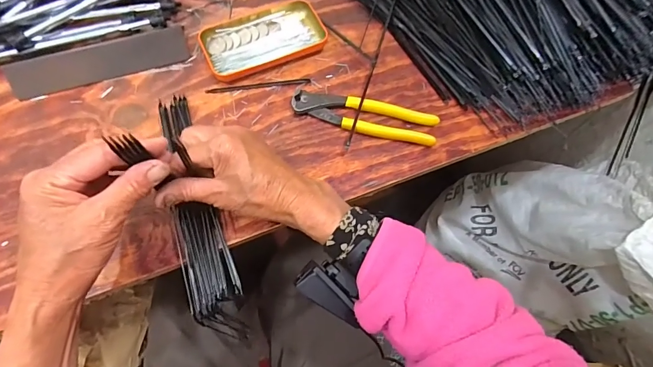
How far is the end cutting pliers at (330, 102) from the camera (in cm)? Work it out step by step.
Edges: (290, 104), (434, 136)
Physical size across the view ≈ 16.6 cm
Apparent size = sqrt((434 - 290)^2 + (136 - 104)^2) = 148 px
Focal length ≈ 380 px
Depth = focal length * physical size / apparent size = 380 * 16.6 / 148 = 42.6 cm
